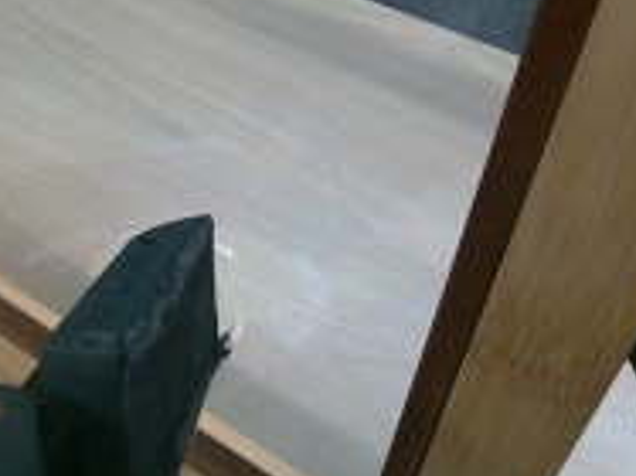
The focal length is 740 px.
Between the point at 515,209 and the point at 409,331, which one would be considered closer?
the point at 515,209

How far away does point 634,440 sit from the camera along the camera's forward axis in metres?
0.241

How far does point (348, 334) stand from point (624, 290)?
0.191 metres

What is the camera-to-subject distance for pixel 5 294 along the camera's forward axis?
181 millimetres

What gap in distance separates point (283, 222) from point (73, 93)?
12.4 centimetres

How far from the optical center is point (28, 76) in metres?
0.350

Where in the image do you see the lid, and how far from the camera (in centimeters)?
(590, 202), 7.8 centimeters

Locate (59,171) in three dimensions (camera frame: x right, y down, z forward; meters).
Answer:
(-0.108, -0.028, 0.318)

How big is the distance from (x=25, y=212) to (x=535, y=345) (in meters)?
0.261

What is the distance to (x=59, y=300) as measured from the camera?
28.4cm

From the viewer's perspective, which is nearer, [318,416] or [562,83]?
[562,83]

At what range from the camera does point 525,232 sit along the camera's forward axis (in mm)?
84

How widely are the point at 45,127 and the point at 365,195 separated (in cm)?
14.6

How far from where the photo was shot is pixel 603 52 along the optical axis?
70mm

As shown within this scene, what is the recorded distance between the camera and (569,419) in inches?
3.72

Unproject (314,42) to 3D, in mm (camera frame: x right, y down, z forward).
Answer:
(-1, -93, 351)

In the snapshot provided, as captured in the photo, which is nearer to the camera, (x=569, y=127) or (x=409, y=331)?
(x=569, y=127)

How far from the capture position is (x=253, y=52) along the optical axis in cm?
35.0
